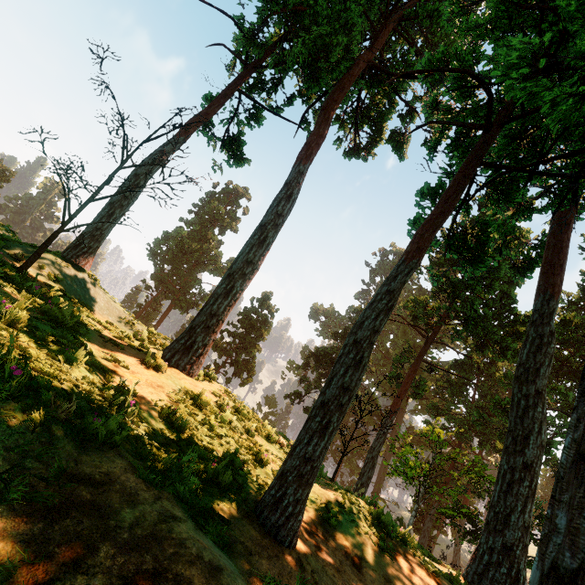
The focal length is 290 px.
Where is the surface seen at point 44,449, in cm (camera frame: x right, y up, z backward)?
(-232, -147, -274)

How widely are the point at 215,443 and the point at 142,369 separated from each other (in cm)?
302

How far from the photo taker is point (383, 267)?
6606cm

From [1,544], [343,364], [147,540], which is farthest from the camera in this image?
[343,364]

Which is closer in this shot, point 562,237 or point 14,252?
point 14,252

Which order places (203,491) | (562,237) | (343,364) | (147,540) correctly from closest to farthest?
(147,540) < (203,491) < (343,364) < (562,237)

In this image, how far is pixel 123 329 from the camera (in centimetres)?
1214

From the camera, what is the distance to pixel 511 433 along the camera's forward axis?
403 inches

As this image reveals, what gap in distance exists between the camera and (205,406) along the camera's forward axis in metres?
8.13

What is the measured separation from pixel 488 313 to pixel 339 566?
2520cm

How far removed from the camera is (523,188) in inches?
353

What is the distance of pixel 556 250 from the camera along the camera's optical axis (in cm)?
1285

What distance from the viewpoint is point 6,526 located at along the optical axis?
79.3 inches

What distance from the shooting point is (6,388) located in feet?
9.31

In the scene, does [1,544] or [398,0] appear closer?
[1,544]

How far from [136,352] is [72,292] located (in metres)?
3.74

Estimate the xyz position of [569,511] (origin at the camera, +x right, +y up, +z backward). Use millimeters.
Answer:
(750, -592, -791)

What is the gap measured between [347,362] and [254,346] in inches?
1447

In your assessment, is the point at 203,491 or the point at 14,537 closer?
the point at 14,537

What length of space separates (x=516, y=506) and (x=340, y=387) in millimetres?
8636

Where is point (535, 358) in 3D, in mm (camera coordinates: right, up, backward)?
(9016, -2462, -10867)

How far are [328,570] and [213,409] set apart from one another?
472 cm

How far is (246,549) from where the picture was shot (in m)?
4.13
